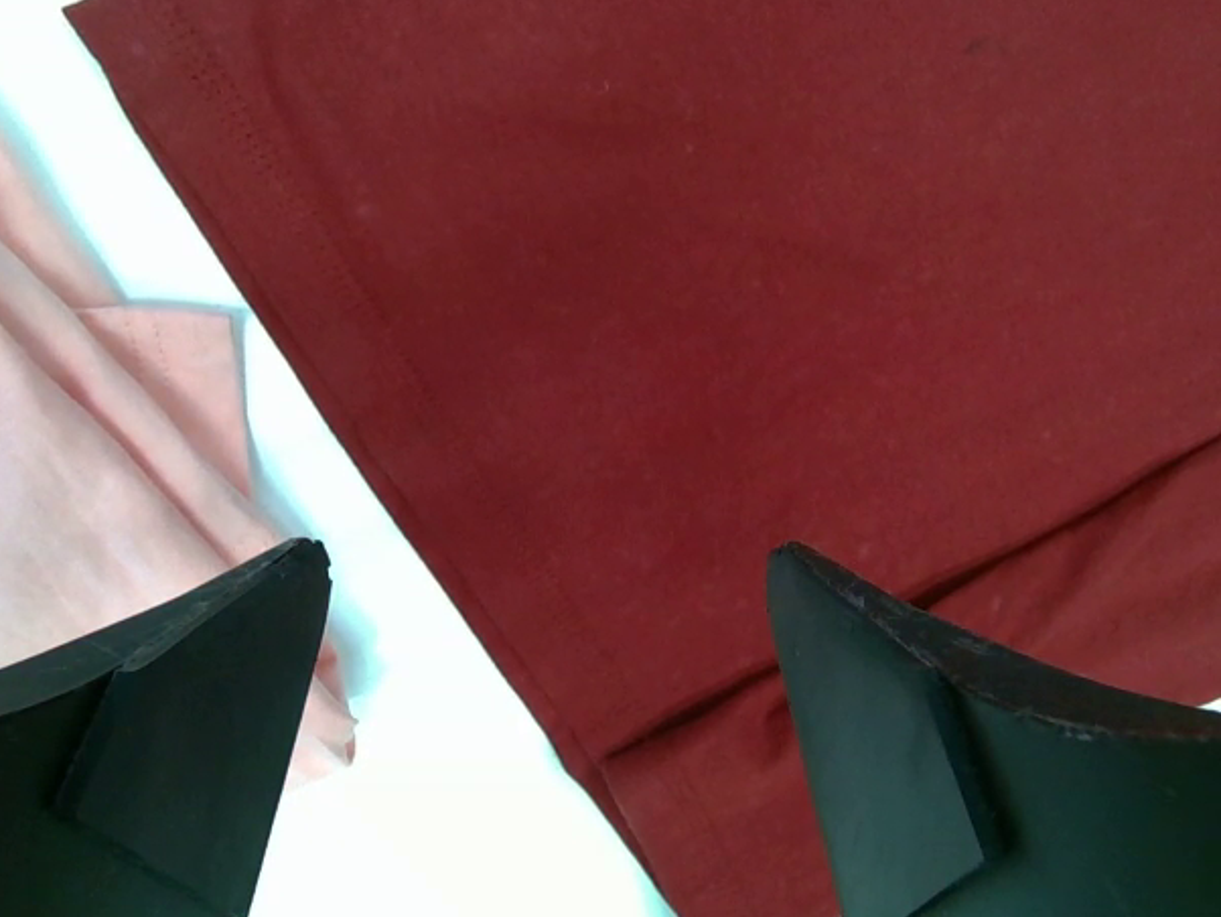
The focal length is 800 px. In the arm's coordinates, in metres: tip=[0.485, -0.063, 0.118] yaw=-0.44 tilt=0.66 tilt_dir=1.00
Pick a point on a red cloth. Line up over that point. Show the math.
Red cloth: pixel (660, 272)
Where the gripper would land: (525, 439)
Error right in the picture ≈ 0.041 m
Error up in the picture ≈ 0.050 m
Picture right, in the arm's axes = (cos(yaw), sin(yaw)) = (cos(-0.44), sin(-0.44)) = (0.905, -0.426)
Picture up, in the arm's axes = (-sin(yaw), cos(yaw)) = (0.426, 0.905)
Move = error right * picture right + error up * picture up = 0.041 * (0.905, -0.426) + 0.050 * (0.426, 0.905) = (0.058, 0.028) m
New position = tip + move = (0.485, -0.063) + (0.058, 0.028) = (0.543, -0.035) m
Distance to move = sqrt(0.058^2 + 0.028^2) = 0.064 m
Lined up to begin with (within 0.02 m)? 0.064 >= 0.02, so no
